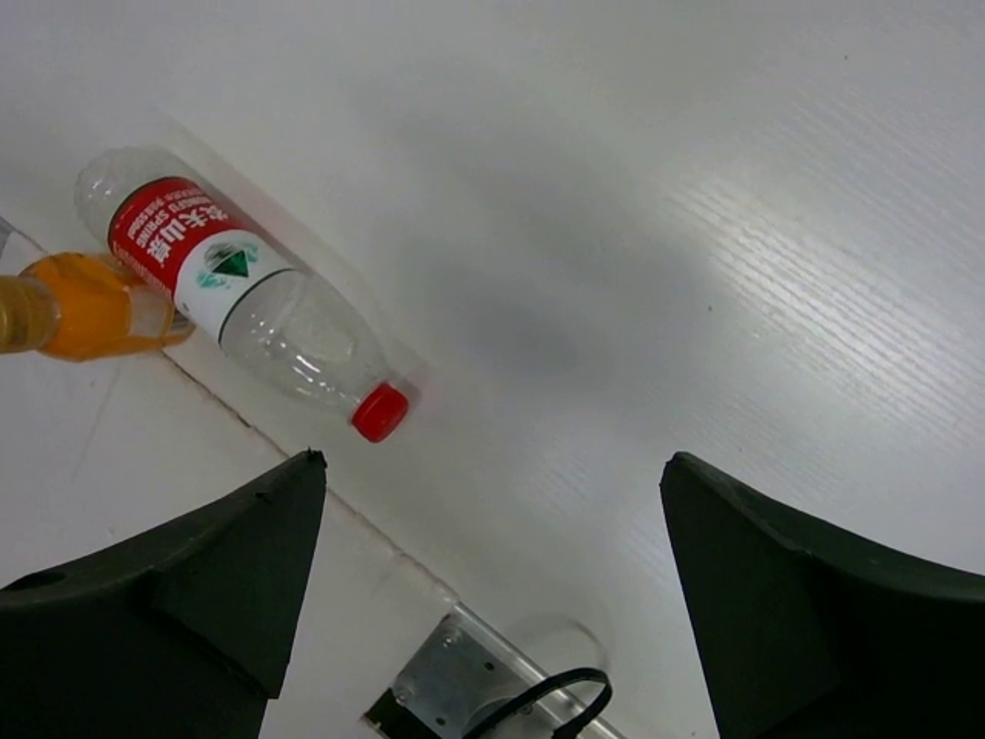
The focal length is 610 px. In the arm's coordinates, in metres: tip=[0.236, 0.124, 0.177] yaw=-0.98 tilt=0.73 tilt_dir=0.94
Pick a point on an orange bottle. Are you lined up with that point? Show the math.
Orange bottle: at (73, 307)
Where the gripper would land if lowered straight down: (601, 355)
Gap right in the picture ≈ -0.274 m
Gap up in the picture ≈ 0.029 m
Picture right, in the arm's axes = (cos(yaw), sin(yaw)) = (cos(-0.98), sin(-0.98)) = (0.557, -0.830)
Picture up, in the arm's axes = (-sin(yaw), cos(yaw)) = (0.830, 0.557)
Move = gap right · picture right + gap up · picture up = -0.274 · (0.557, -0.830) + 0.029 · (0.830, 0.557) = (-0.129, 0.244) m
Target = tip + move = (0.236, 0.124) + (-0.129, 0.244) = (0.107, 0.368) m
Distance to move = √((-0.129)² + 0.244²) = 0.276 m
Lined up (within 0.02 m)? 0.276 ≥ 0.02, so no
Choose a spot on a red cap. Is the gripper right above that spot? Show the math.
Red cap: at (385, 407)
Where the gripper would land if lowered straight down: (601, 355)
Gap right in the picture ≈ -0.113 m
Gap up in the picture ≈ -0.028 m
Picture right, in the arm's axes = (cos(yaw), sin(yaw)) = (cos(-0.98), sin(-0.98)) = (0.557, -0.830)
Picture up, in the arm's axes = (-sin(yaw), cos(yaw)) = (0.830, 0.557)
Move = gap right · picture right + gap up · picture up = -0.113 · (0.557, -0.830) + (-0.028) · (0.830, 0.557) = (-0.086, 0.078) m
Target = tip + move = (0.236, 0.124) + (-0.086, 0.078) = (0.150, 0.202) m
Distance to move = √((-0.086)² + 0.078²) = 0.116 m
Lined up (within 0.02 m)? 0.116 ≥ 0.02, so no
